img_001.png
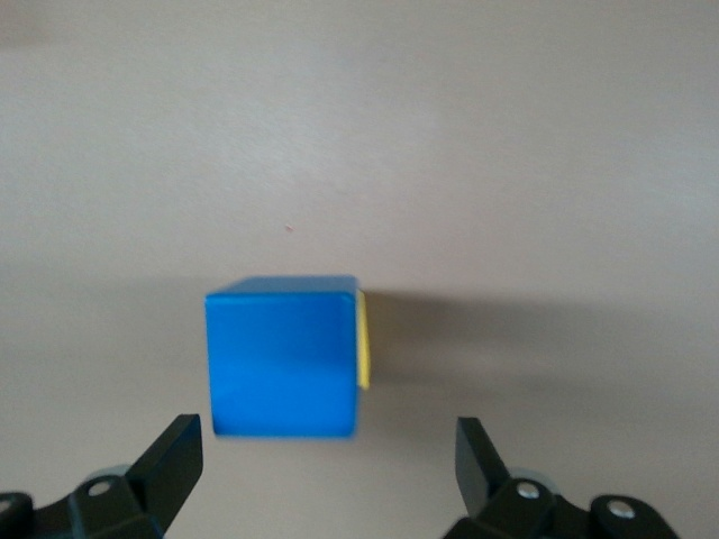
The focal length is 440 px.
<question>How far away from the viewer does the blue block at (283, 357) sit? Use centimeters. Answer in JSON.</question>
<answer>{"value_cm": 14.3}</answer>
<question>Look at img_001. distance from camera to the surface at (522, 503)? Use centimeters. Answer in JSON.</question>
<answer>{"value_cm": 10.0}</answer>
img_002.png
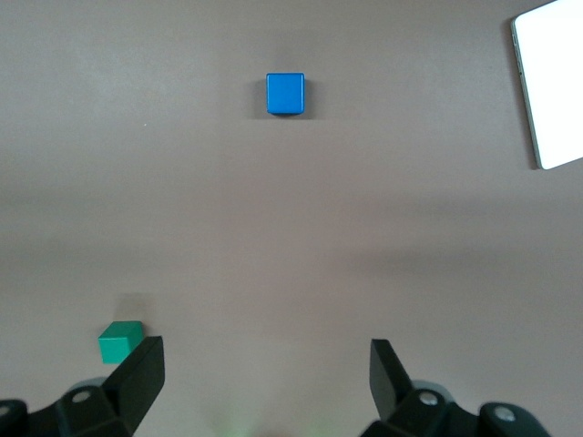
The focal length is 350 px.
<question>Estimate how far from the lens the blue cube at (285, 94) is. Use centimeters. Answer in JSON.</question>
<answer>{"value_cm": 45.9}</answer>
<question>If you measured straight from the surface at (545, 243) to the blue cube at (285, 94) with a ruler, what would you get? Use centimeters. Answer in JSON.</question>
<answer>{"value_cm": 47.7}</answer>
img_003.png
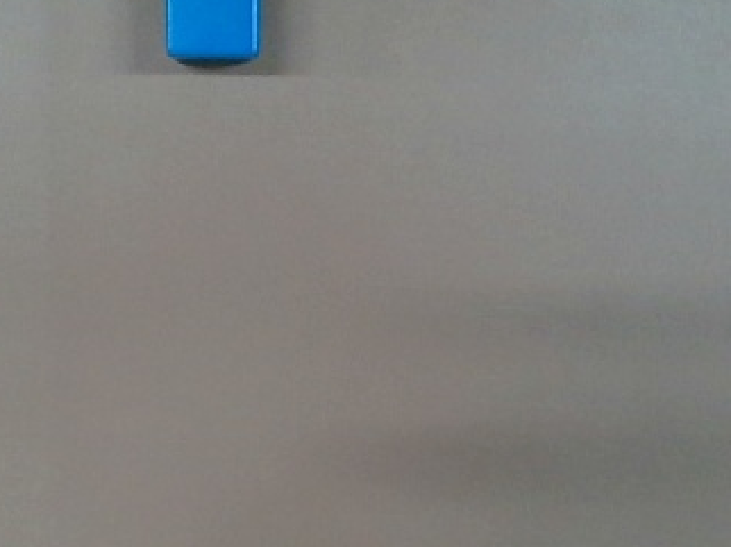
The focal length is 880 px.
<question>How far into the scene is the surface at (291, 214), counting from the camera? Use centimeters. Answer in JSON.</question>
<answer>{"value_cm": 54.2}</answer>
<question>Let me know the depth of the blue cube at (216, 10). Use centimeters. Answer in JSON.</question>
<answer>{"value_cm": 46.7}</answer>
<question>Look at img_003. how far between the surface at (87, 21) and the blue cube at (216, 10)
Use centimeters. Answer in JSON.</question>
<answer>{"value_cm": 9.0}</answer>
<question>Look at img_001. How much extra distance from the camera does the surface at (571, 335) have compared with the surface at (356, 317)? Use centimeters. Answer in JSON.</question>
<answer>{"value_cm": 14.7}</answer>
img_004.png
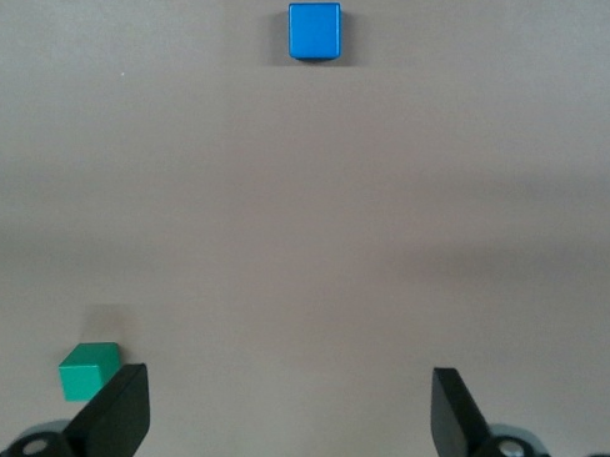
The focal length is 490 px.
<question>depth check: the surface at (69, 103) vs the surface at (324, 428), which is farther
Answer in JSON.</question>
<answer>{"value": "surface at (324, 428)"}</answer>
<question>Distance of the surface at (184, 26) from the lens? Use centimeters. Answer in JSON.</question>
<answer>{"value_cm": 50.1}</answer>
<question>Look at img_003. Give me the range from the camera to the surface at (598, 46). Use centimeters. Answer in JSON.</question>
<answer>{"value_cm": 55.3}</answer>
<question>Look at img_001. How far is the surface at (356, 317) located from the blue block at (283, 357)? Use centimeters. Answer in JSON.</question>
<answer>{"value_cm": 2.8}</answer>
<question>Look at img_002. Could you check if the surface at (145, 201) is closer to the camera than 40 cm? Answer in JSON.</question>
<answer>{"value": false}</answer>
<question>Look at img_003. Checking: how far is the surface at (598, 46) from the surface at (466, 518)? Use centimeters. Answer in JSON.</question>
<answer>{"value_cm": 30.7}</answer>
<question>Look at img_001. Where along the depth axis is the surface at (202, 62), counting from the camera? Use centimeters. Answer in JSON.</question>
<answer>{"value_cm": 27.7}</answer>
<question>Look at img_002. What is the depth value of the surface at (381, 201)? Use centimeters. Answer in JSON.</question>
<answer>{"value_cm": 54.8}</answer>
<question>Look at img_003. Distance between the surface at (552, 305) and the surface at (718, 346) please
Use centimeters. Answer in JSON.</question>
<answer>{"value_cm": 11.4}</answer>
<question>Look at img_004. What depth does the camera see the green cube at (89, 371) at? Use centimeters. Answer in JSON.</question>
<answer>{"value_cm": 58.2}</answer>
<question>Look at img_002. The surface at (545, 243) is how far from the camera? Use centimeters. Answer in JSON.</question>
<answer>{"value_cm": 56.7}</answer>
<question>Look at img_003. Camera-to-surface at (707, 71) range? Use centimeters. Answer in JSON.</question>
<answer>{"value_cm": 56.6}</answer>
